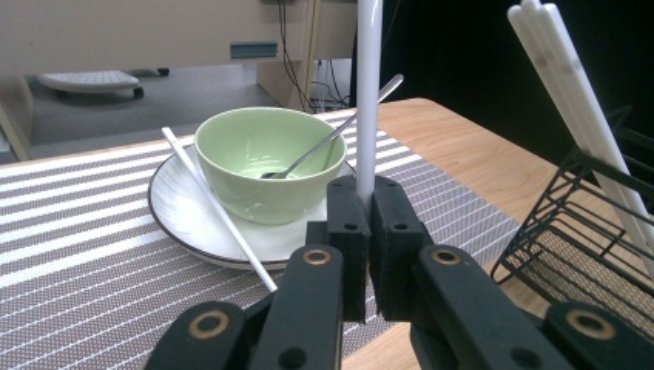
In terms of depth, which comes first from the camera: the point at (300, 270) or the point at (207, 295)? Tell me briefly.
Looks like the point at (300, 270).
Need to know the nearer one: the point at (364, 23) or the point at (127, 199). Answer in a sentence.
The point at (364, 23) is closest.
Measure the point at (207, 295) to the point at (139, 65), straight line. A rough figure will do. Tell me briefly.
Close to 1274 mm.
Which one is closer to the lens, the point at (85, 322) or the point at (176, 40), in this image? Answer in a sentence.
It looks like the point at (85, 322) is nearer.
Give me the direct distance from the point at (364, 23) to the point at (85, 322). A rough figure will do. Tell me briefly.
~234 mm
